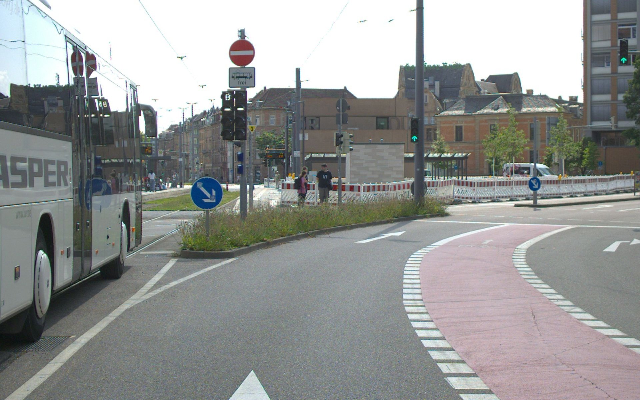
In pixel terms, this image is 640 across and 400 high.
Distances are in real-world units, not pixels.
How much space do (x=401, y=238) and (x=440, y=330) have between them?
1554 centimetres

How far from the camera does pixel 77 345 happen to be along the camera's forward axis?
33.3 feet

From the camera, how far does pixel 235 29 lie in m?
25.1

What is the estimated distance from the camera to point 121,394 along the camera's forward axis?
799 cm

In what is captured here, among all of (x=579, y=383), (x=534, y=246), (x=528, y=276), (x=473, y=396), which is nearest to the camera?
(x=473, y=396)

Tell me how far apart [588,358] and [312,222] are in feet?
57.2

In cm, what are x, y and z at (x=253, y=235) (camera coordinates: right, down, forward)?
(-122, 75, 2156)

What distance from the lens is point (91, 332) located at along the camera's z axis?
36.2 ft

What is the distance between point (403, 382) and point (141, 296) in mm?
6473

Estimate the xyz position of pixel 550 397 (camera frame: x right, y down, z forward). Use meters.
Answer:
(1.66, 1.43, 8.16)

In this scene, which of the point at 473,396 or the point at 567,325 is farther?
the point at 567,325

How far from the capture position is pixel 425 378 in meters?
8.83

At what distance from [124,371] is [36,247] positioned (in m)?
1.33

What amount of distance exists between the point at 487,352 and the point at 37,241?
4062 mm

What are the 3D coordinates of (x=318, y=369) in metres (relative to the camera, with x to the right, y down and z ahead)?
(0.00, 1.38, 9.13)

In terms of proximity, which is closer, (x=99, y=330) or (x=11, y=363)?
(x=11, y=363)

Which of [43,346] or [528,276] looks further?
[528,276]

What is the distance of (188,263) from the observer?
18913 mm

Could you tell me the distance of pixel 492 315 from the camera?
43.0 feet

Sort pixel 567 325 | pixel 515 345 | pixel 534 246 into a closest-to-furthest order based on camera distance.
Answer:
pixel 515 345 → pixel 567 325 → pixel 534 246

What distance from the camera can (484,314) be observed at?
13.1 metres

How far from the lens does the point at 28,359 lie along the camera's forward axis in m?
9.50

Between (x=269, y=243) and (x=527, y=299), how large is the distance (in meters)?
8.87
